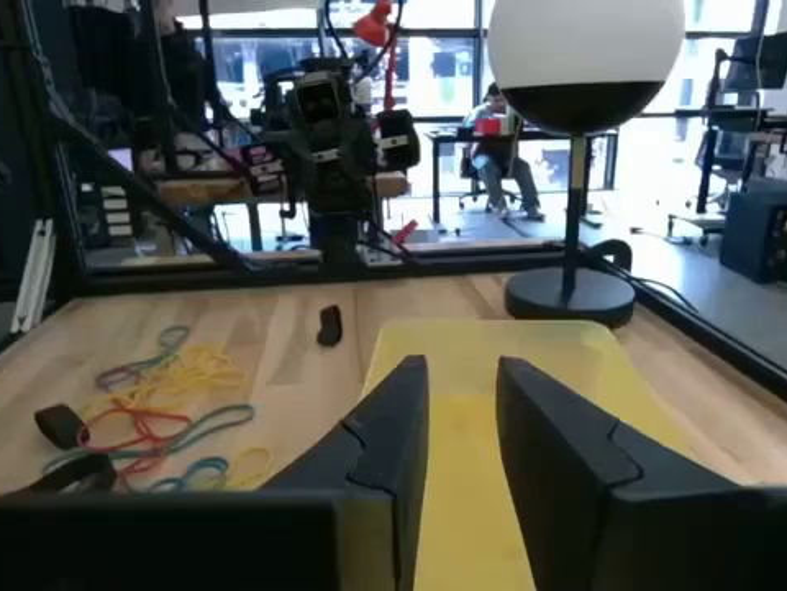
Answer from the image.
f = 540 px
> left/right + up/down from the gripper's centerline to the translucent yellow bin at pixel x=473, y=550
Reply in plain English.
For the TCP to aim directly at the translucent yellow bin, the required in-plane correction is 2.0 centimetres right and 19.0 centimetres down.
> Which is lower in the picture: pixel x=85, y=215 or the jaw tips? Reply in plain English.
In the picture, the jaw tips appear lower than pixel x=85, y=215.
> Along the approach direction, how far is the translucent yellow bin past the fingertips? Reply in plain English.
The along-axis distance from the fingertips to the translucent yellow bin works out to 13.8 centimetres.
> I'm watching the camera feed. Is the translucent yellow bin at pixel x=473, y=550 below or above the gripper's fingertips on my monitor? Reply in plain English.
In the frame, the translucent yellow bin at pixel x=473, y=550 is below the gripper's fingertips.
